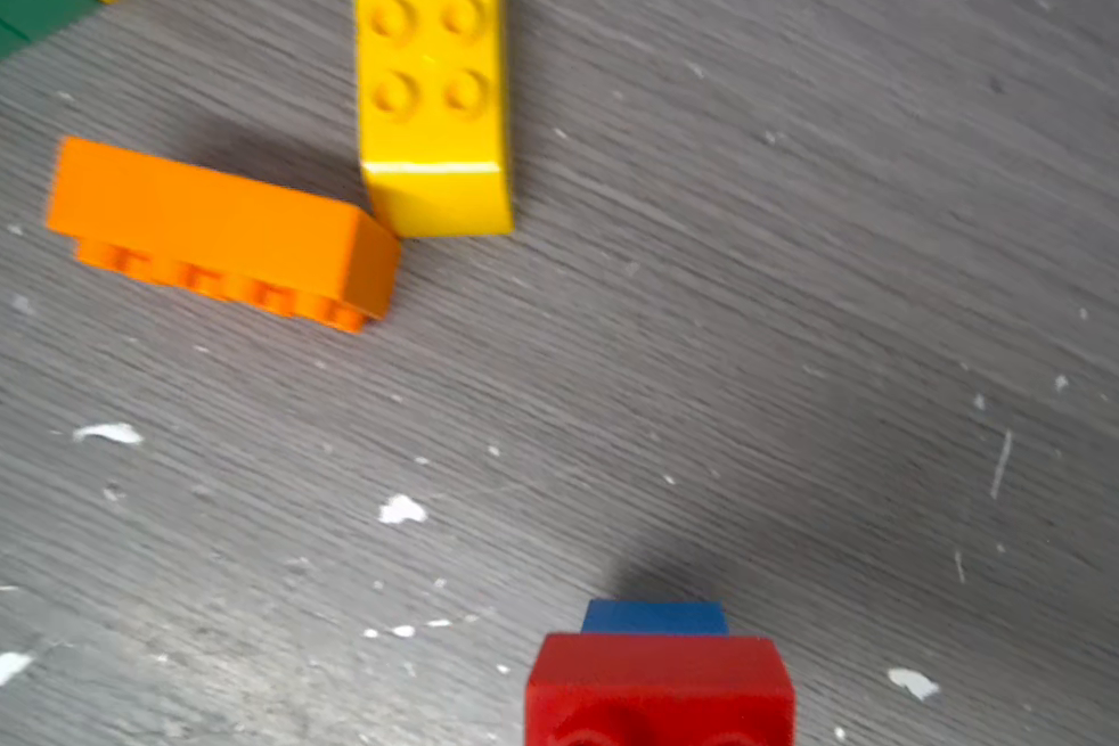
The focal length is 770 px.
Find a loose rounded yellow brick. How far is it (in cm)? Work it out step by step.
Location: (435, 90)
Edge pixels: (358, 99), (507, 93)
Span in pixels = sqrt((507 - 358)**2 + (99 - 93)**2) = 149 px
Real span ~ 3.2 cm
Distance from the camera = focal length * real span / span in pixels = 770 * 3.2 / 149 = 16.5 cm
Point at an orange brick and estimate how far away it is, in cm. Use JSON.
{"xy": [219, 234], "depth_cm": 16.0}
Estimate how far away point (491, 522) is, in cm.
19.1
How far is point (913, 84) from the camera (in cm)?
19.3
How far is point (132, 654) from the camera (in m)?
0.190
